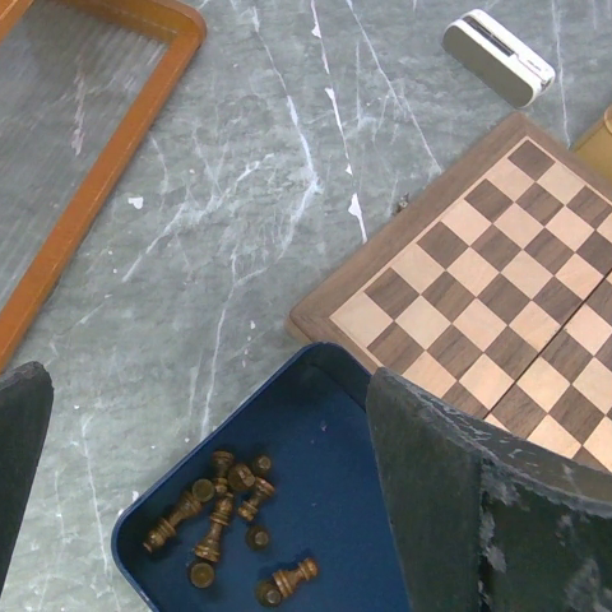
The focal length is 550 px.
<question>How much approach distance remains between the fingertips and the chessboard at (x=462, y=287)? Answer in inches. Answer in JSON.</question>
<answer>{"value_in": 7.5}</answer>
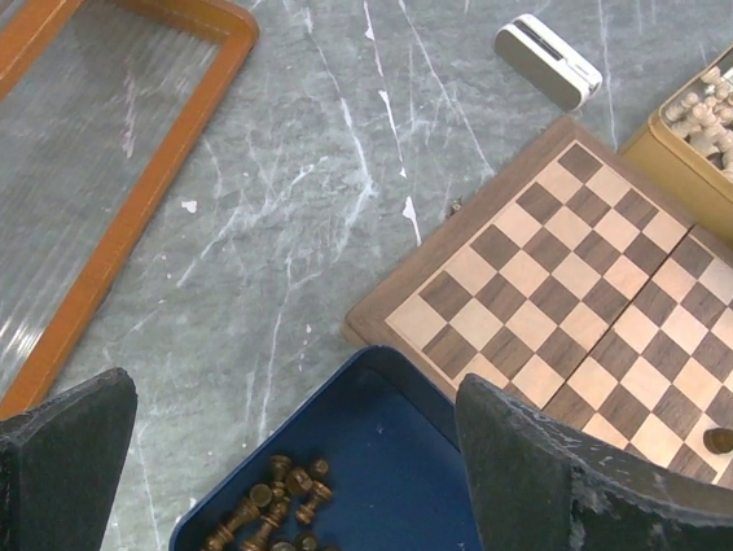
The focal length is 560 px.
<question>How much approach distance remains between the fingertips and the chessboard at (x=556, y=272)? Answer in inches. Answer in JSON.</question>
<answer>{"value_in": 8.6}</answer>
